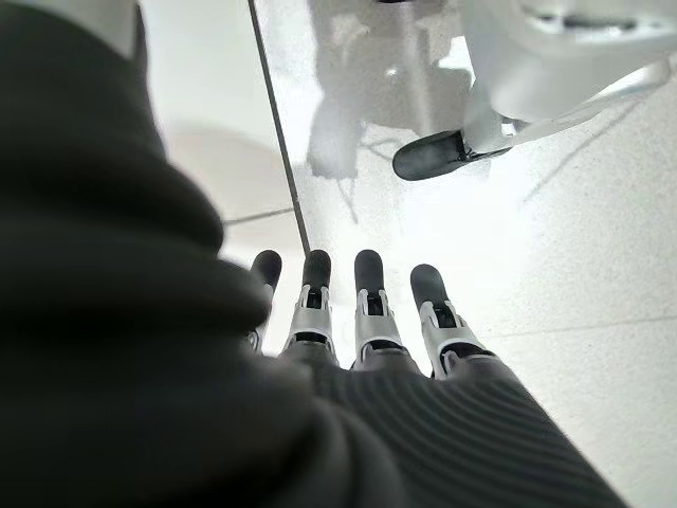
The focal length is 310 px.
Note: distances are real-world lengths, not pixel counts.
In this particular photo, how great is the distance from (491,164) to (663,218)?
27.7cm

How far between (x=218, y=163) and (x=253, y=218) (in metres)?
0.083

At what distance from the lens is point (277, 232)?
469 millimetres

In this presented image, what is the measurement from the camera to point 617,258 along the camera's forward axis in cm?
51.6

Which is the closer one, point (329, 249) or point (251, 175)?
point (251, 175)

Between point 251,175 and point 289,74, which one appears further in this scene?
point 289,74

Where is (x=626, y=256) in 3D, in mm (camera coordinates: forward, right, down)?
(512, 522, -2)

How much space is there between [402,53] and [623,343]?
2.076 feet

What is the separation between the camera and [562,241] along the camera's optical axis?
1.745ft

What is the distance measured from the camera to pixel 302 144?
602 mm

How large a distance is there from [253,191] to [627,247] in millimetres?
611

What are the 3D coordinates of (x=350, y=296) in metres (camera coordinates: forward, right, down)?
(0.630, 0.078, 0.079)

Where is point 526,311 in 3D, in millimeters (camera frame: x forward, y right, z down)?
(562, 385, 97)

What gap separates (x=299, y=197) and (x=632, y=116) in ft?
1.799

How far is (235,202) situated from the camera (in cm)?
39.2

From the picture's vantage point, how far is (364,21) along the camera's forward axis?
1.788 ft

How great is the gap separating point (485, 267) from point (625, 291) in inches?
8.91

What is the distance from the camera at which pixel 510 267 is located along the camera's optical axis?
556 millimetres

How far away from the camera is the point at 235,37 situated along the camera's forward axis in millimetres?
449

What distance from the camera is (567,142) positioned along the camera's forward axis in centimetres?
50.3
